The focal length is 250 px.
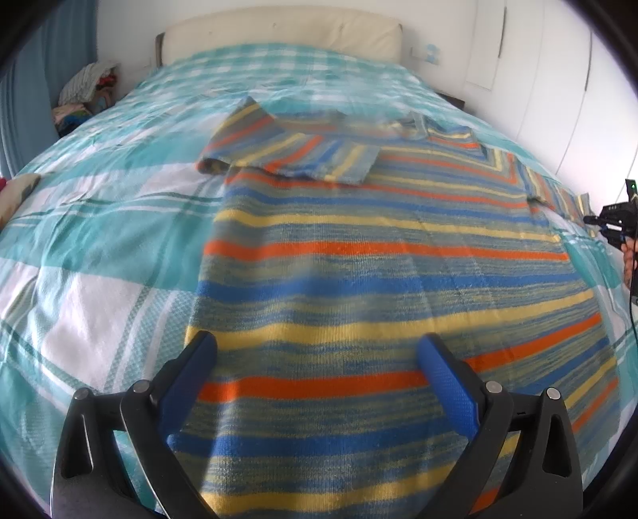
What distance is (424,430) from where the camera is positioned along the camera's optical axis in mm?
79

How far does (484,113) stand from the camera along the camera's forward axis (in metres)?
1.244

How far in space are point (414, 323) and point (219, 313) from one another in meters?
0.098

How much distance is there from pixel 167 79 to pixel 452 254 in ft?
5.468

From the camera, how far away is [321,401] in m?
0.089

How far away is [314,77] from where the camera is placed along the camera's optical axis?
854 mm

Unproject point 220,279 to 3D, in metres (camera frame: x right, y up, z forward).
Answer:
(-0.052, -0.009, 0.127)

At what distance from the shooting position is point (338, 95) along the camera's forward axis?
0.456 m

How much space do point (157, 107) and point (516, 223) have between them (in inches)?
32.95

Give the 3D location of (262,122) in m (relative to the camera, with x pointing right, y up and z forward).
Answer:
(-0.065, 0.172, 0.263)

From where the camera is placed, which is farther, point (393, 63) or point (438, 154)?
point (393, 63)

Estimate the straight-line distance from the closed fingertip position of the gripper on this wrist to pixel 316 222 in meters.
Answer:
0.070

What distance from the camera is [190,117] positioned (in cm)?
35.8

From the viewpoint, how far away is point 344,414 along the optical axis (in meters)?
0.086

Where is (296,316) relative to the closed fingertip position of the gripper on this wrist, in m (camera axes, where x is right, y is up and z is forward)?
(-0.009, 0.009, -0.015)

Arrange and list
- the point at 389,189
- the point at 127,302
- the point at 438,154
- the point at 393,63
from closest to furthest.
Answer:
the point at 127,302, the point at 389,189, the point at 438,154, the point at 393,63

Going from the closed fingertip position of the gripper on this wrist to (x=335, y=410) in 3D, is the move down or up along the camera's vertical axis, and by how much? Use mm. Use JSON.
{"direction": "down", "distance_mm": 25}

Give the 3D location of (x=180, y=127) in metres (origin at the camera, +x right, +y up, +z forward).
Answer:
(-0.217, 0.217, 0.309)

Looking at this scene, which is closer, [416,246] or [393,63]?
[416,246]

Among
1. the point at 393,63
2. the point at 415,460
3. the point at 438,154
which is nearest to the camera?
the point at 415,460

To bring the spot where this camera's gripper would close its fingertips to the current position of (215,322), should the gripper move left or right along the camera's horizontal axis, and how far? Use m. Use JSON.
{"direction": "left", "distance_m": 0.049}

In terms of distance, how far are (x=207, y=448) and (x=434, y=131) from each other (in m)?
0.450

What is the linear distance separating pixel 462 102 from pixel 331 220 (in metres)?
1.807

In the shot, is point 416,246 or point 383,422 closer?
point 383,422

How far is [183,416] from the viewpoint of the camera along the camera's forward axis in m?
0.064

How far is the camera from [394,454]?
0.073 m

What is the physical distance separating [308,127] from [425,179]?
6.90 inches
